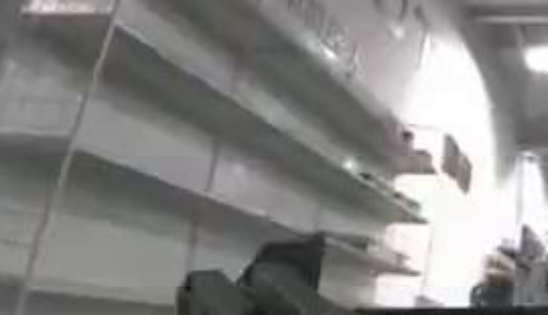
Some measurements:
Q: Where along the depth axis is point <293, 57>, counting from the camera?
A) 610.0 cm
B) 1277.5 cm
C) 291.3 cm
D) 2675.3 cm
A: C
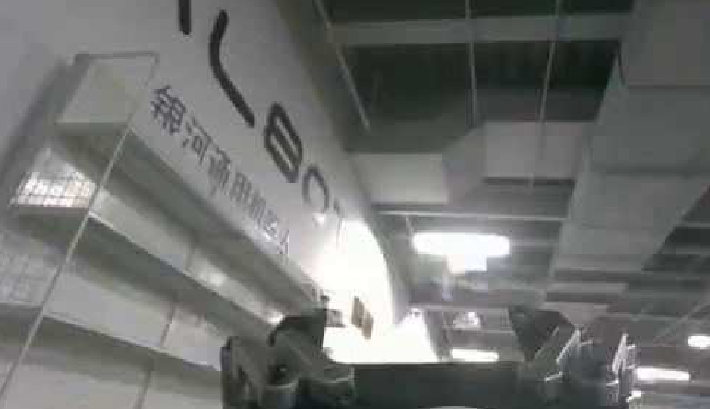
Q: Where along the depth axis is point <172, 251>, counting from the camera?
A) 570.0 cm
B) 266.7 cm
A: B
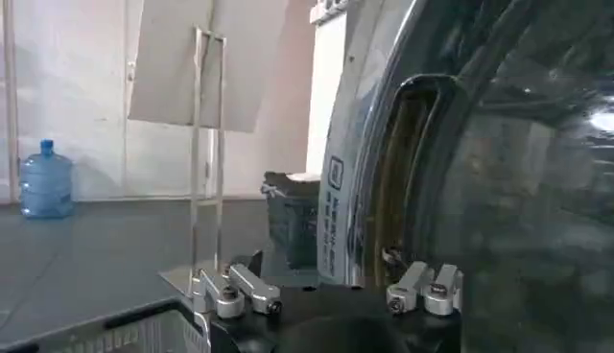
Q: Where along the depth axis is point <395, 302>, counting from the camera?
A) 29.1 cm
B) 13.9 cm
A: B
